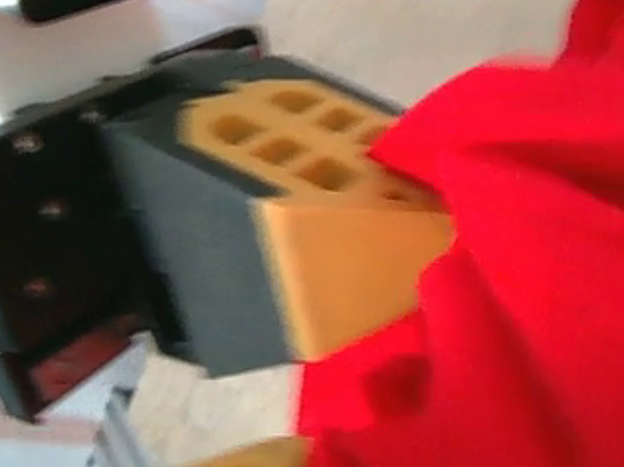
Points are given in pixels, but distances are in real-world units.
So how far is the point at column 523, row 119 from the point at column 385, row 248?

Around 5 centimetres.

The point at column 579, row 359 — depth?

Looks like 7 centimetres.

Distance of the point at column 385, row 248 from the lens?

That's 14 centimetres.

how far away is the point at column 90, row 252 from the camera in this shot

I'd estimate 18 centimetres.

Camera-to-point at column 553, row 398 range?

Looks like 7 centimetres.

the point at column 502, row 440 further than 4 centimetres from cam

Yes.

How far off is the point at column 523, row 119 from whoever took this picture?

Its depth is about 10 centimetres.

